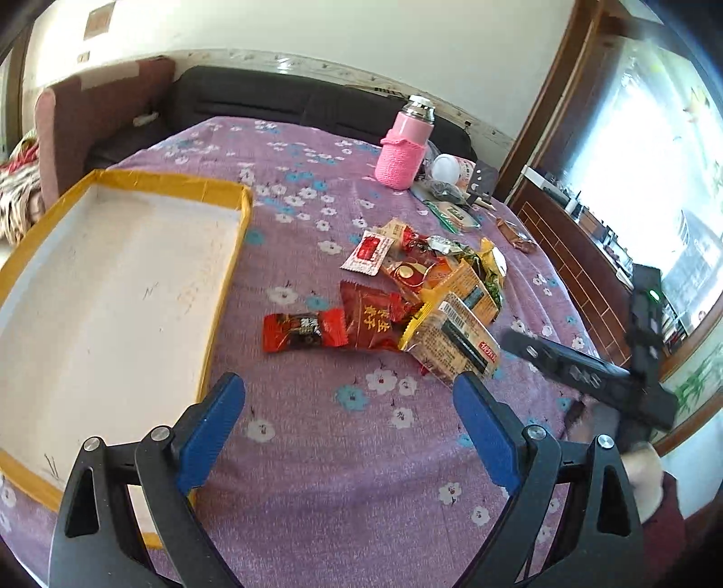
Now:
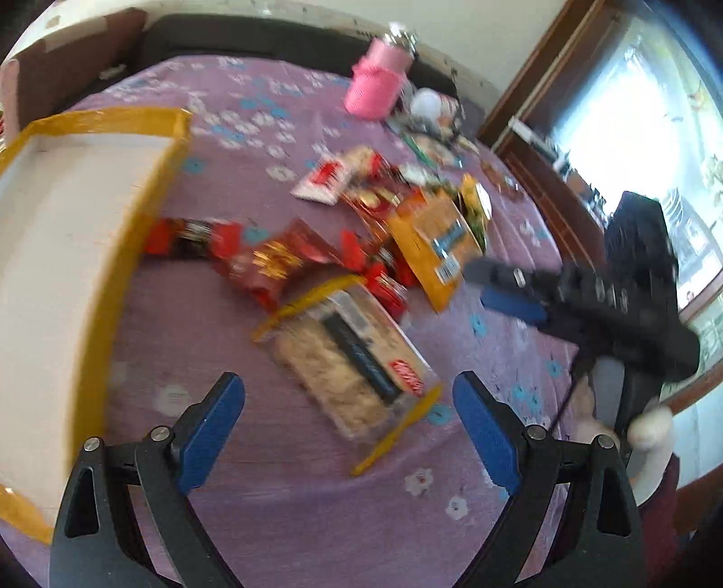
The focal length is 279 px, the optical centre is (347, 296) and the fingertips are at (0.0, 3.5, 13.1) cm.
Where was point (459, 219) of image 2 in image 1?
[478, 282]
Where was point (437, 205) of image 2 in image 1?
[459, 272]
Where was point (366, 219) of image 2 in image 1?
[403, 288]
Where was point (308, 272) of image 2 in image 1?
[364, 334]
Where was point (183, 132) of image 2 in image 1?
[248, 209]
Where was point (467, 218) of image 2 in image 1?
[484, 280]
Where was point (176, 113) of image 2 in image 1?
[239, 190]
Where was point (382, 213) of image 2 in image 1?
[415, 282]
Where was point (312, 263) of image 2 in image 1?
[366, 327]
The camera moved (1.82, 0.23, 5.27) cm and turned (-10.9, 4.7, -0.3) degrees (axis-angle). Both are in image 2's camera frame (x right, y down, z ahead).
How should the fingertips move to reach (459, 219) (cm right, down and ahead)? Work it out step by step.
In image 1: (478, 282)
Lens distortion: too large to triangulate
Estimated depth ~ 24.2 cm
Right of the camera ~ 10.6 cm
Down from the camera ~ -7.3 cm
Offset = (right, down, depth) - fingertips = (10.6, -7.3, 24.2) - (0.0, 3.5, 13.1) = (10.6, -10.8, 11.1) cm
Between the fingers? no
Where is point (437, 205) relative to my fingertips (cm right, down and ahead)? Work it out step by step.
In image 1: (459, 272)
Lens distortion: too large to triangulate
Estimated depth ~ 22.9 cm
Right of the camera ~ 7.9 cm
Down from the camera ~ -8.1 cm
Offset = (right, down, depth) - fingertips = (7.9, -8.1, 22.9) - (0.0, 3.5, 13.1) = (7.9, -11.6, 9.8) cm
Between the fingers? no
